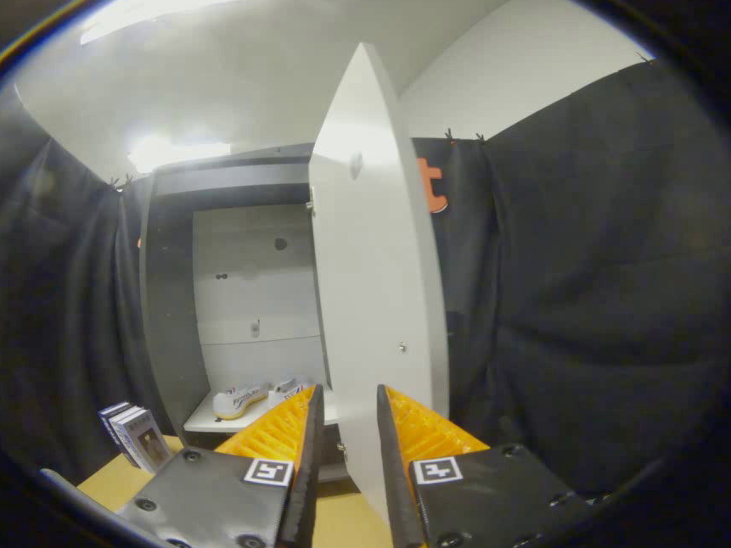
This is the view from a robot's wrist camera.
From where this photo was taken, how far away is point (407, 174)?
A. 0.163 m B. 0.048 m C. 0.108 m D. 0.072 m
A. 0.163 m

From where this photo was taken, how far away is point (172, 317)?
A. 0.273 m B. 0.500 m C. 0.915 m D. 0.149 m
B. 0.500 m

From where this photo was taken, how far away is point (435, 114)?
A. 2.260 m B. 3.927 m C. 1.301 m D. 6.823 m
C. 1.301 m

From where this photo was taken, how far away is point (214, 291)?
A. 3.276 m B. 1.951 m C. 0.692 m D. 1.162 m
C. 0.692 m

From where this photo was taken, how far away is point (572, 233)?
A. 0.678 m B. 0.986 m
A. 0.678 m

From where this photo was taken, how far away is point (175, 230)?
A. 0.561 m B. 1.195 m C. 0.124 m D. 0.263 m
A. 0.561 m

